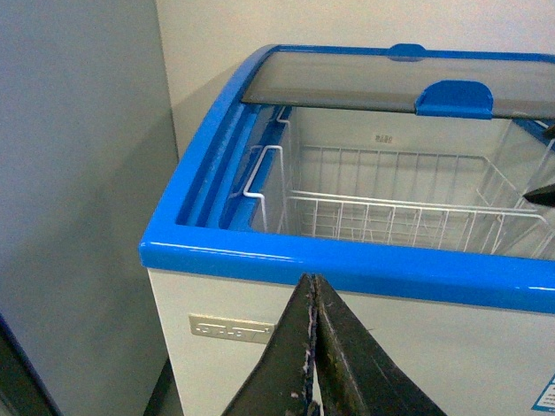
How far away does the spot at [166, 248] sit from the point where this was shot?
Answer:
The spot at [166, 248] sits about 24.6 centimeters away.
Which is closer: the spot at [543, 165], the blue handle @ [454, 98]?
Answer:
The blue handle @ [454, 98].
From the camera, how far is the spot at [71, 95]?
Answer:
Its depth is about 49.4 centimeters.
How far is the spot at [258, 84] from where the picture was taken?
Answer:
46.1 centimeters or so.
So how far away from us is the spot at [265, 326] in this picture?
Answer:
It's roughly 27.0 centimeters from the lens.
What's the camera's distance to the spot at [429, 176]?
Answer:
Maybe 74.6 centimeters.
